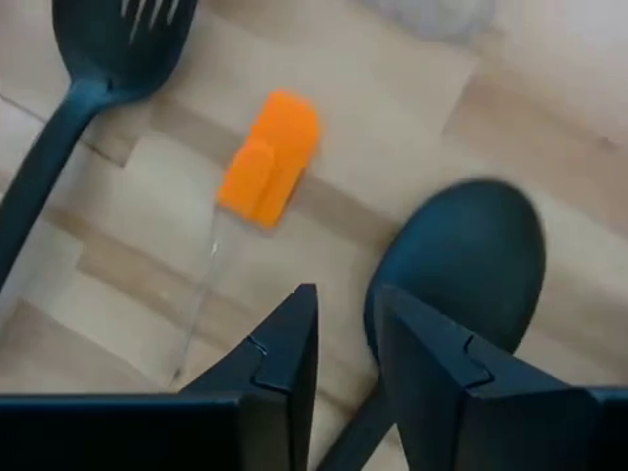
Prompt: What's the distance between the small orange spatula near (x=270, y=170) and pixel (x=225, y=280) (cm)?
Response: 5.8 centimetres

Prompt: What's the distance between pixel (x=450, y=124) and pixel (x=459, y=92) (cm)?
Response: 1.5 centimetres

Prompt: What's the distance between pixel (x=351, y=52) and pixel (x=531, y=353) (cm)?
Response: 16.3 centimetres

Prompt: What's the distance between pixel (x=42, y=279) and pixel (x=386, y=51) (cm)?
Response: 20.7 centimetres

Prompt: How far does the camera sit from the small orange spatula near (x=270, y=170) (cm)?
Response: 19.9 centimetres

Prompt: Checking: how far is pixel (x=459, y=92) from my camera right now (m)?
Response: 0.194 metres

